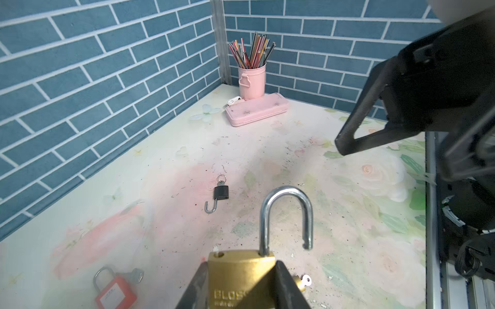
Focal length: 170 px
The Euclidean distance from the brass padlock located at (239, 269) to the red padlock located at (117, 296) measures 29.6 cm.
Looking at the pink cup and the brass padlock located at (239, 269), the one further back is the pink cup.
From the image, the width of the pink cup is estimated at 9.0 cm.
